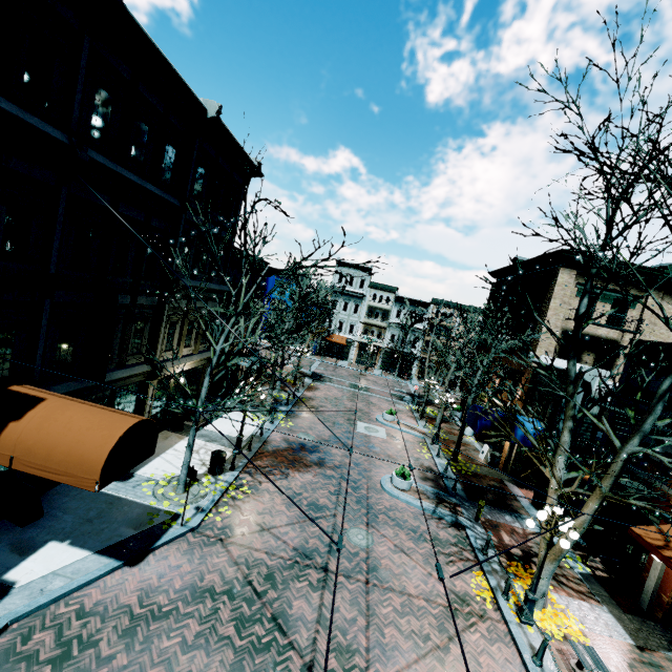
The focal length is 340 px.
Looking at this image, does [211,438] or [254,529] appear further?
[211,438]

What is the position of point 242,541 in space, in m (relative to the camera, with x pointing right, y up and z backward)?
(-3.02, -6.59, -10.78)

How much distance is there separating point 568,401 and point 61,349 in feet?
52.4

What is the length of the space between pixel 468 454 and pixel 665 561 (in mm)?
13444

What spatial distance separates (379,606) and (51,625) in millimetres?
7847

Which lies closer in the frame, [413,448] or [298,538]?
[298,538]

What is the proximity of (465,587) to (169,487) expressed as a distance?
35.3 feet

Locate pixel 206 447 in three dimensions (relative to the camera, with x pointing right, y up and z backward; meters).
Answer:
(-6.08, -5.24, -15.75)

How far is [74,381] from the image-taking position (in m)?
10.5

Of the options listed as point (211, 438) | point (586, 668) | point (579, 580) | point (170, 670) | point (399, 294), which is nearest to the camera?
point (170, 670)

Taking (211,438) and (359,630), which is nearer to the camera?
(359,630)

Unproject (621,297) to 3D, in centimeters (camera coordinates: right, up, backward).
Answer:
(1689, 227, -1991)

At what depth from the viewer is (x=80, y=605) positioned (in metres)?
7.75

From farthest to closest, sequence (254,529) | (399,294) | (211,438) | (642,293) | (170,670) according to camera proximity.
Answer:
(399,294) → (642,293) → (211,438) → (254,529) → (170,670)

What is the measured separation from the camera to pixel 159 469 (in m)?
13.2

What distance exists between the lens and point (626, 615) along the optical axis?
36.9ft

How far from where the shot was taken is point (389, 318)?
1925 inches

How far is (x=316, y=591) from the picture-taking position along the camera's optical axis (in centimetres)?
957

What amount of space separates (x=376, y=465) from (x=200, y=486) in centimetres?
935

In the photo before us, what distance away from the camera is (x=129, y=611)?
7.86m

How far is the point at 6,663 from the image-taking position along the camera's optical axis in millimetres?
6418

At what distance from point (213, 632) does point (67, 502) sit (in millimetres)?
6386

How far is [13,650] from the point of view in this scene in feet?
21.7
